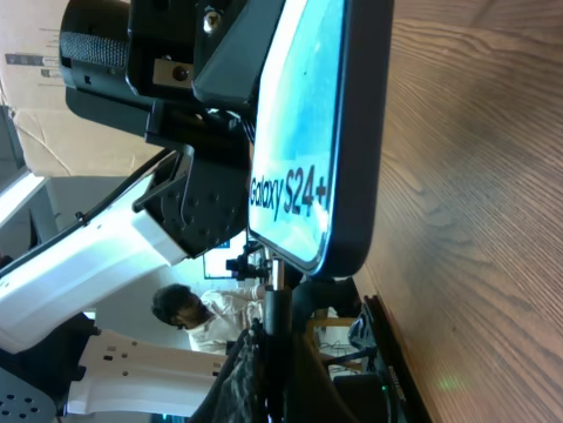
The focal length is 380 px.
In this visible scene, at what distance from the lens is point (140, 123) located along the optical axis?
25.2 centimetres

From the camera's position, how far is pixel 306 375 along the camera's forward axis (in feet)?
0.225

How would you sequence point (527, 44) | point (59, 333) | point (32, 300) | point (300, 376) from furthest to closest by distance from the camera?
point (59, 333)
point (32, 300)
point (527, 44)
point (300, 376)

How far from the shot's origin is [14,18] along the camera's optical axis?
0.664 meters

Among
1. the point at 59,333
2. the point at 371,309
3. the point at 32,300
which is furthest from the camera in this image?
the point at 371,309

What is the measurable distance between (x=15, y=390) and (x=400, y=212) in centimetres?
42.8

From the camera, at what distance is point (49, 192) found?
310.1 centimetres

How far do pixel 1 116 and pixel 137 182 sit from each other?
2.783 m

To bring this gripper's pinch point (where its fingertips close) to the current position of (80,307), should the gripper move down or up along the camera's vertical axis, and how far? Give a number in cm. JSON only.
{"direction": "down", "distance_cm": 4.9}

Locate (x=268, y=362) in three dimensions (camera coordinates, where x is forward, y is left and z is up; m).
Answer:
(0.078, 0.003, -0.031)

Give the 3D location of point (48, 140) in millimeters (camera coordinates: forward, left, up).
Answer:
(746, 458, 140)

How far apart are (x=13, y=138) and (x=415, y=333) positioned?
289.0cm

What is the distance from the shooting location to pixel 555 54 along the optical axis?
232 millimetres

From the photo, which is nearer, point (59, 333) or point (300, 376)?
point (300, 376)

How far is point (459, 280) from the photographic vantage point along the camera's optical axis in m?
0.333

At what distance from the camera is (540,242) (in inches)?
9.59

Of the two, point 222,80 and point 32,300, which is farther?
point 32,300

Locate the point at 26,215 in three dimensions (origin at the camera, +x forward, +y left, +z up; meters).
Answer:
(2.991, 2.010, -0.033)

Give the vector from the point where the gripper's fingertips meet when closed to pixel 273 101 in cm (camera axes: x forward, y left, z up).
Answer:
(0.2, 0.3, 6.2)

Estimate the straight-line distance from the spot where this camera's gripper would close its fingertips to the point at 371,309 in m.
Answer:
0.436

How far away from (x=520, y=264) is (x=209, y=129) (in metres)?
0.235

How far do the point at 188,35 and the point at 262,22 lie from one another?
8.0 cm

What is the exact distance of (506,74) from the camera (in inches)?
10.83

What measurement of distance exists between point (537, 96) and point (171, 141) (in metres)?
0.244

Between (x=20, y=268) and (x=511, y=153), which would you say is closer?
(x=511, y=153)

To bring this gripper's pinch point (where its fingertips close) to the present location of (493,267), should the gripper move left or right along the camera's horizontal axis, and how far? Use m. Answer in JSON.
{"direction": "right", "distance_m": 0.162}

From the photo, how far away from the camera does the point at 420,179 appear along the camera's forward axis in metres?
0.404
